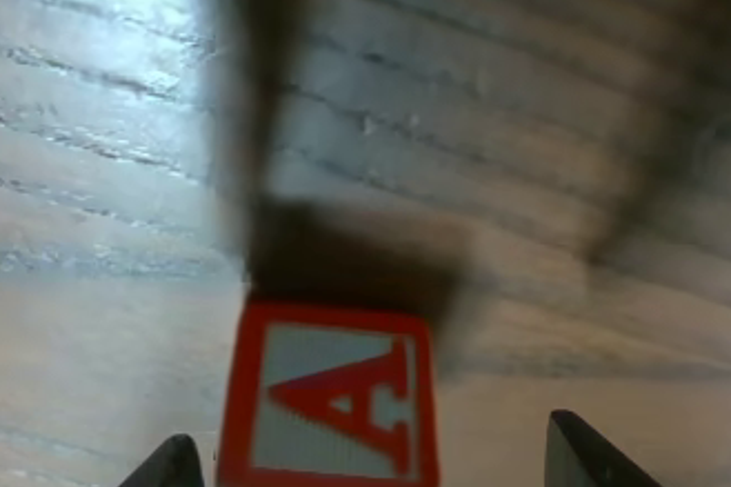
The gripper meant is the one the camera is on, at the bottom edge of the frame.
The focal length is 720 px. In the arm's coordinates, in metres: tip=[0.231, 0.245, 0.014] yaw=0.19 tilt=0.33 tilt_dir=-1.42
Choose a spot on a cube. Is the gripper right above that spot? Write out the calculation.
Cube: at (325, 474)
Where the gripper would land: (349, 481)
Gap right in the image ≈ -0.003 m
Gap up in the image ≈ 0.006 m
Image right, in the arm's axes = (cos(yaw), sin(yaw)) = (cos(0.19), sin(0.19)) = (0.982, 0.189)
Image up, in the arm's axes = (-sin(yaw), cos(yaw)) = (-0.189, 0.982)
Move = gap right · image right + gap up · image up = -0.003 · (0.982, 0.189) + 0.006 · (-0.189, 0.982) = (-0.004, 0.005) m
New position = tip + move = (0.231, 0.245) + (-0.004, 0.005) = (0.227, 0.250) m
Distance to move = √((-0.004)² + 0.005²) = 0.006 m
Lined up (within 0.02 m)? 0.006 < 0.02, so yes
